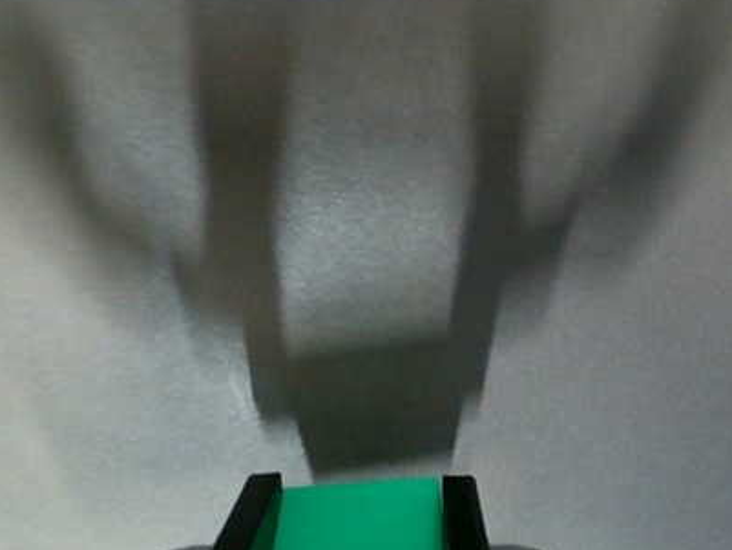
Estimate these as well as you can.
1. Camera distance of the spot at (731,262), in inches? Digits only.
5.8
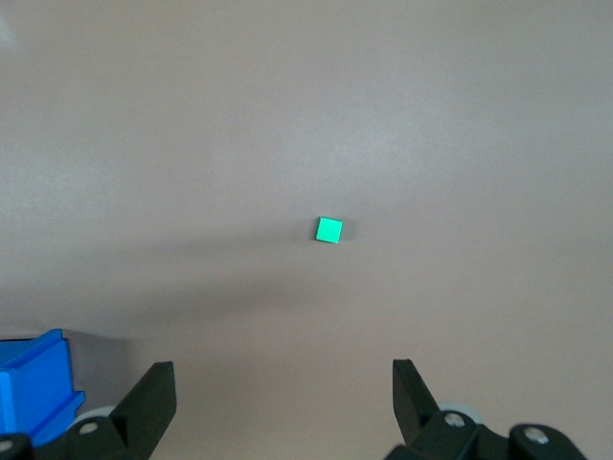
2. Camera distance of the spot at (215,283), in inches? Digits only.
25.0
